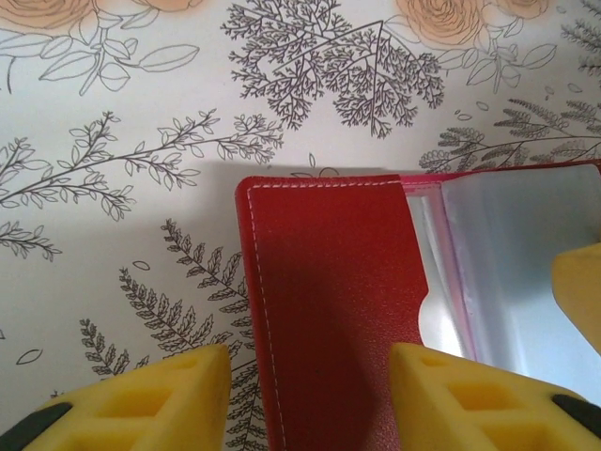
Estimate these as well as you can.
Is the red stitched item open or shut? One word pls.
Open
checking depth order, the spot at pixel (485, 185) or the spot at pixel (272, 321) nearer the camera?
The spot at pixel (272, 321) is closer to the camera.
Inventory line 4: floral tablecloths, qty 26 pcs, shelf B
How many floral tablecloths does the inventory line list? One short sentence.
The inventory lists 26 pcs.
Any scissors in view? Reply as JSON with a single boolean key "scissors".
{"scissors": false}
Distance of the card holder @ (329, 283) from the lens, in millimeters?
Close to 105 mm.
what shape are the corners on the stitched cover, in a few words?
Slightly rounded
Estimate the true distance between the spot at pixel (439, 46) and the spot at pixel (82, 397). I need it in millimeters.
Just about 162 mm.
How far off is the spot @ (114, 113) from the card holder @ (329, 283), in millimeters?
Just about 88 mm.
